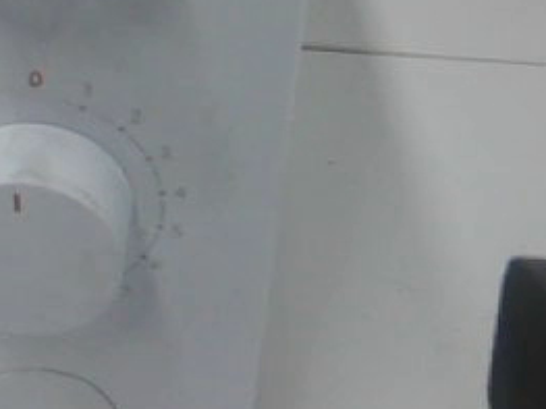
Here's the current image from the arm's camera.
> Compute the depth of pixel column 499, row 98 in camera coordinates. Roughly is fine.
Roughly 46 centimetres.
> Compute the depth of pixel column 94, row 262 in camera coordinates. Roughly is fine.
Roughly 19 centimetres.
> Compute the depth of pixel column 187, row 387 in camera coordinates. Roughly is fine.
Roughly 24 centimetres.
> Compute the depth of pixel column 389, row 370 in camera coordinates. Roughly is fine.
Roughly 33 centimetres.
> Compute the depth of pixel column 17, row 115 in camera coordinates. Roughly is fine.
Roughly 19 centimetres.
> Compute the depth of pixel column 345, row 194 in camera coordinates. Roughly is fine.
Roughly 39 centimetres.
